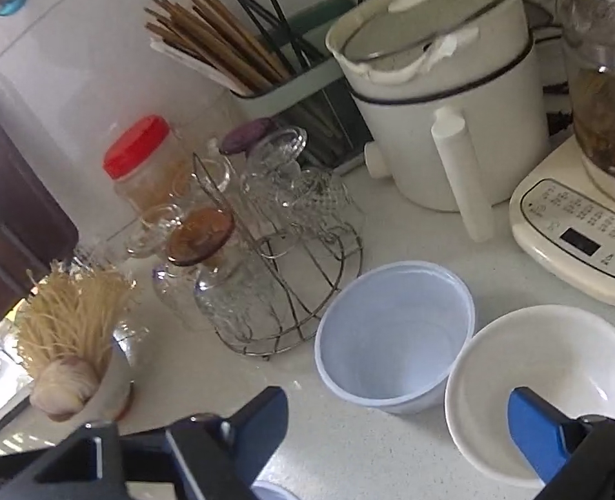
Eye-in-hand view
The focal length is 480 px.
* **Euclidean distance the tall plastic bowl @ (393, 333) to the surface at (435, 4) (centimetres):** 26
* **3D distance between the counter @ (378, 462) and the surface at (489, 492) (centimetres):** 8
* **the tall plastic bowl @ (393, 333) or the counter @ (378, 462) farther away:** tall plastic bowl
* **closer one (the surface at (568, 24), the surface at (435, 4)):** surface at (568, 24)
* **the white bowl @ (545, 378) z-depth (centimetres):** 28
